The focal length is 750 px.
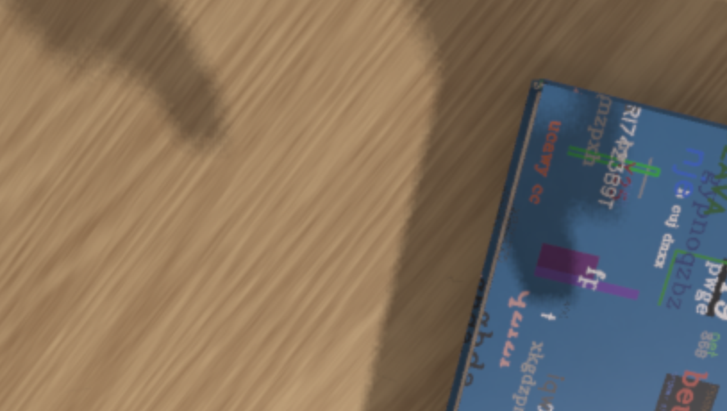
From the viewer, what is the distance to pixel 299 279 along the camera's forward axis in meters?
0.193

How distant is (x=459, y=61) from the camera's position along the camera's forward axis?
17.9cm

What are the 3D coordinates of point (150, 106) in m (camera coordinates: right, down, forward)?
(-0.050, -0.024, 0.191)

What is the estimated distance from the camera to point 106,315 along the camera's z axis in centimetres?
20.1

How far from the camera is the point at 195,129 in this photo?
19.0 cm

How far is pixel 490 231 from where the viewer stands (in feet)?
0.606

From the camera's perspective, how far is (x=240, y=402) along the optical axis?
0.201 metres

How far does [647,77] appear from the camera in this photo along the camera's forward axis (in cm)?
17.4

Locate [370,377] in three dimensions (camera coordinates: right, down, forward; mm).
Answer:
(2, 45, 195)

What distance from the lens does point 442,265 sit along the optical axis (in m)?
0.188

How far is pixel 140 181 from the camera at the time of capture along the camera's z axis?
19.4 centimetres
